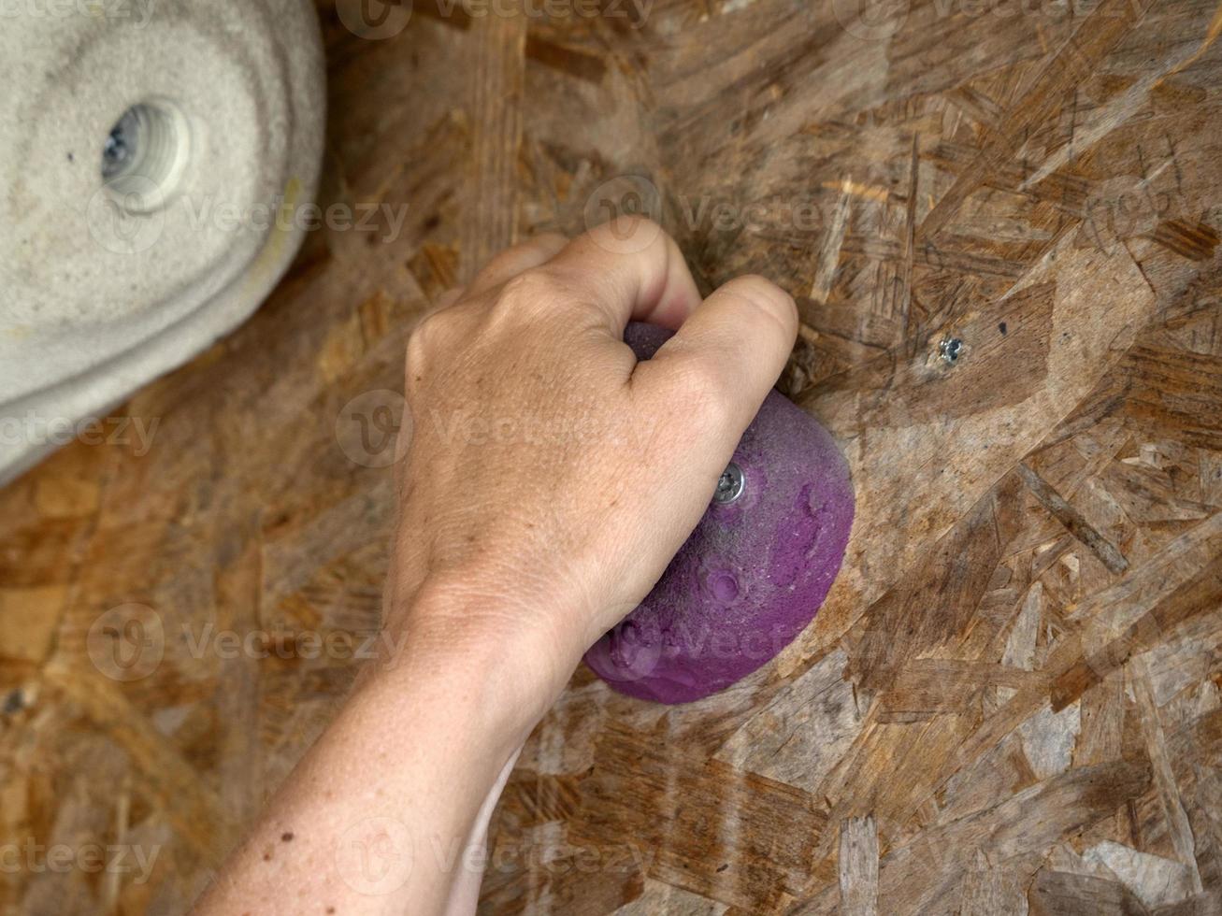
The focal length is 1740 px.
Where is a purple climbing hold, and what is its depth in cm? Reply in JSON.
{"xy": [740, 561], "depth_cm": 56.6}
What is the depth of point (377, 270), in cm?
76.3
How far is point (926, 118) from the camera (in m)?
0.601
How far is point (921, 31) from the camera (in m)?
0.604
